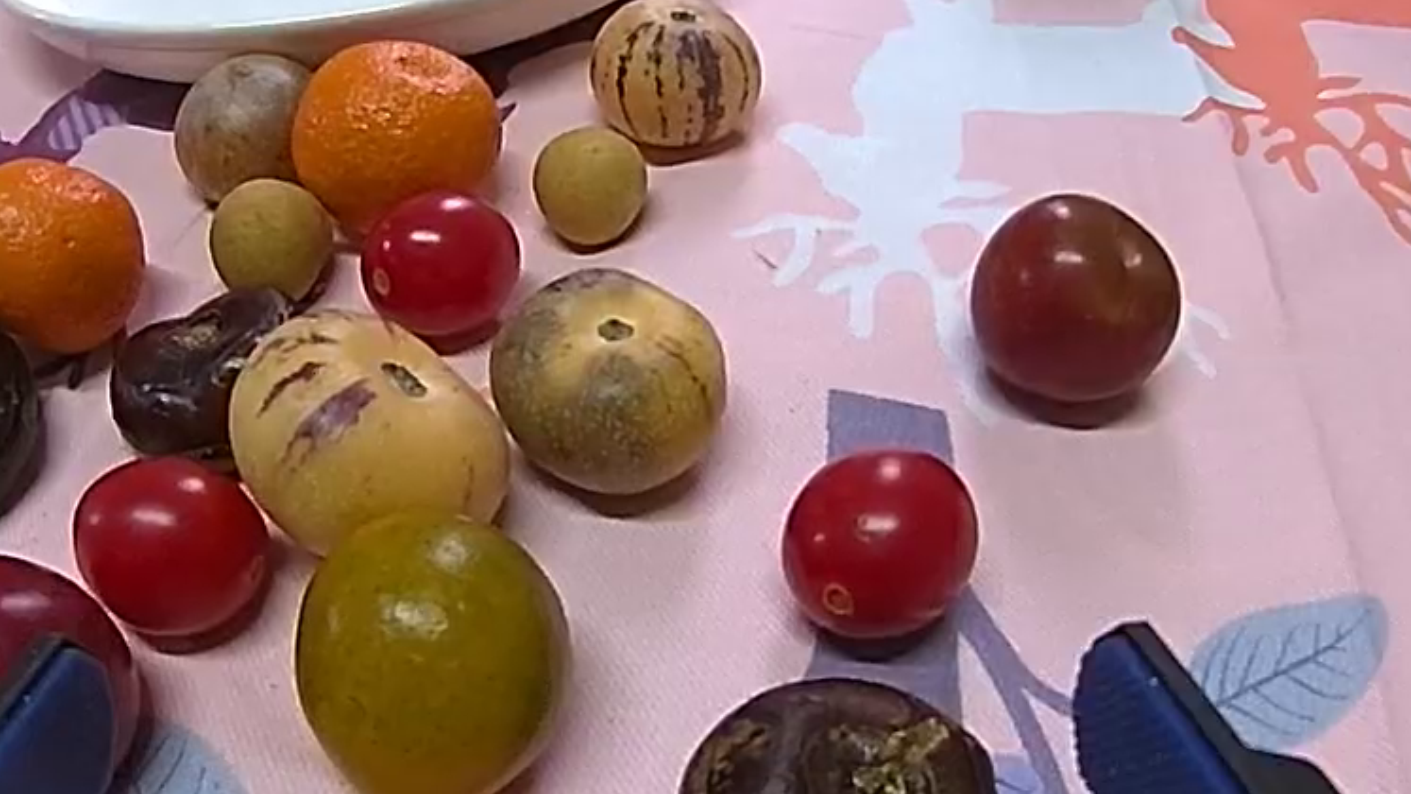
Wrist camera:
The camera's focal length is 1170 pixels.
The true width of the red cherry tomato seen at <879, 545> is 2.9 cm.
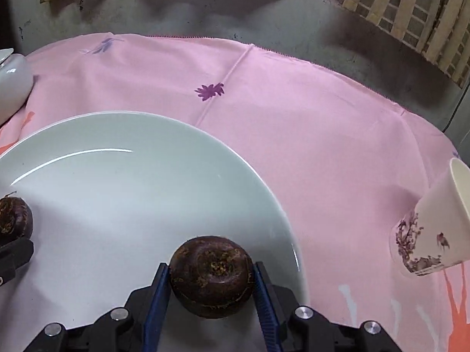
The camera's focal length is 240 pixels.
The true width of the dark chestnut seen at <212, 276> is 3.9 cm.
